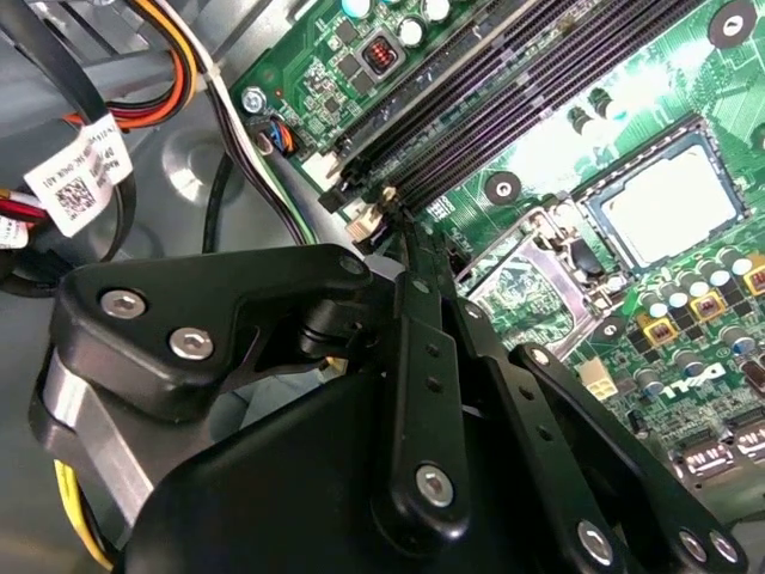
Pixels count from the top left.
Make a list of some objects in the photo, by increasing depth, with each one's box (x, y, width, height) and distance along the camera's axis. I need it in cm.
- black cable: [0, 0, 136, 297], 8.9 cm
- black cable: [0, 275, 57, 24], 12.2 cm
- multicolored wire bundle: [65, 0, 132, 130], 12.4 cm
- black memory slot: [391, 0, 308, 213], 13.2 cm
- black memory slot: [343, 0, 233, 169], 13.2 cm
- green motherboard: [232, 0, 250, 153], 14.2 cm
- black cable: [76, 482, 44, 81], 14.3 cm
- black cable: [208, 91, 100, 154], 15.0 cm
- green motherboard: [427, 0, 338, 484], 16.0 cm
- black cable: [202, 152, 32, 102], 16.8 cm

